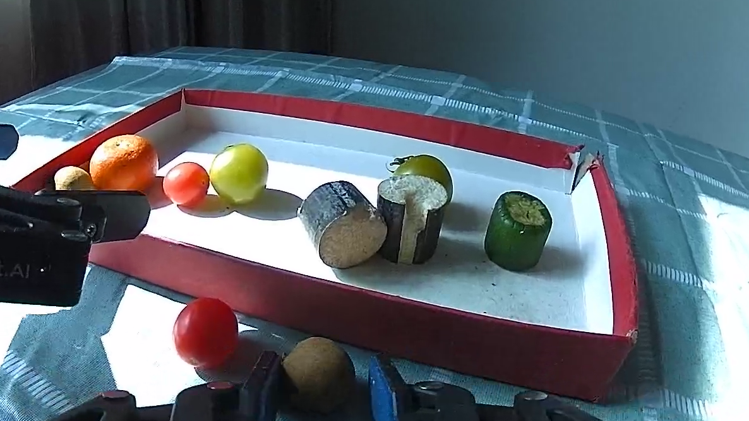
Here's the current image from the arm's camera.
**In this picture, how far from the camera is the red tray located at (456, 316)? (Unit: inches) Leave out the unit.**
6.1

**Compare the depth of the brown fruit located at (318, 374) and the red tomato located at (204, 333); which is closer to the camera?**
brown fruit

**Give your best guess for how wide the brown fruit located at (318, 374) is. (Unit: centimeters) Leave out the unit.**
2.1

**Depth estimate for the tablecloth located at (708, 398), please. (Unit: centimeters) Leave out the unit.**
15.1

